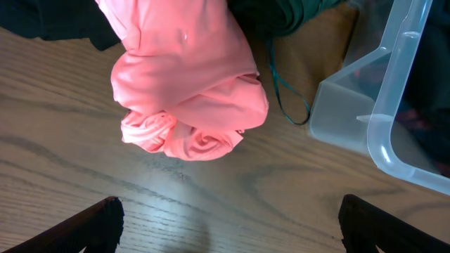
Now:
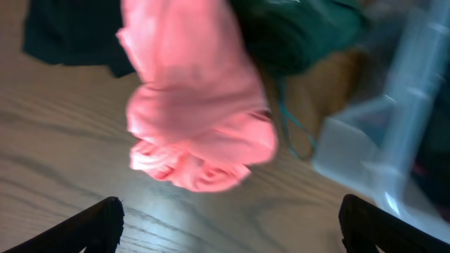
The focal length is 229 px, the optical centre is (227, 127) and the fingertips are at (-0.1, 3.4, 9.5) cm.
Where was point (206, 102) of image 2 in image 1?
[193, 67]
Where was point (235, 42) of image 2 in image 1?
[219, 2]
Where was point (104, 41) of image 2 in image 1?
[80, 9]
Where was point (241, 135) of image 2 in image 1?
[231, 101]
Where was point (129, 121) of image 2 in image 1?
[114, 90]
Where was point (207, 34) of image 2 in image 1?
out of view
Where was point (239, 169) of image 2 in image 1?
[232, 136]
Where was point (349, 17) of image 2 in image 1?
out of view
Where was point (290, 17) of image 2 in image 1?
out of view
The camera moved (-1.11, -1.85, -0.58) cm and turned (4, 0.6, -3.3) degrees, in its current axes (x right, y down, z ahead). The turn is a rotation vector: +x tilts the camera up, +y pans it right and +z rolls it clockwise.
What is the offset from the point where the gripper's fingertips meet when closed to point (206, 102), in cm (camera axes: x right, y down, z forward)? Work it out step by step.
Match in image 1: (193, 67)
Lens distortion: small
With the camera's turn undone = (193, 67) rotated by (-4, -0.6, 3.3) degrees = (194, 82)
Shift in y = 82 - 102 = -20 px
Pixels from centre = 82 - 127 = -45 px
Depth = (focal length × move down - pixels from centre × move ahead) / shift = (229 × (-1.85) - (-45) × (-0.58)) / (-20) = (-423.65 - 26.1) / (-20) = -449.75 / (-20) = 22.5 cm
Right of the camera = (x - centre x) × depth / focal length = (206 - 227) × 22.5 / 229 = -2.1 cm
Down from the camera = (y - centre y) × depth / focal length = (102 - 127) × 22.5 / 229 = -2.5 cm
From the fingertips = (right, down, depth) - fingertips = (-2.1, -2.5, 22.5) - (-0.1, 3.4, 9.5) = (-2.0, -5.9, 13.0) cm
Would closing now pinch that exact spot? no
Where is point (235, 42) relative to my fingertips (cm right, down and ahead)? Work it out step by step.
Match in image 1: (219, 2)
Lens distortion: small
With the camera's turn undone = (219, 2) rotated by (-4, -0.6, 3.3) degrees = (223, 22)
Shift in y = 22 - 42 = -20 px
Pixels from centre = 22 - 127 = -105 px
Depth = (focal length × move down - pixels from centre × move ahead) / shift = (229 × (-1.85) - (-105) × (-0.58)) / (-20) = (-423.65 - 60.9) / (-20) = -484.55 / (-20) = 24.2 cm
Right of the camera = (x - centre x) × depth / focal length = (235 - 227) × 24.2 / 229 = 0.8 cm
Down from the camera = (y - centre y) × depth / focal length = (42 - 127) × 24.2 / 229 = -9.0 cm
From the fingertips = (right, down, depth) - fingertips = (0.8, -9.0, 24.2) - (-0.1, 3.4, 9.5) = (0.9, -12.4, 14.7) cm
Would closing now pinch that exact spot? no
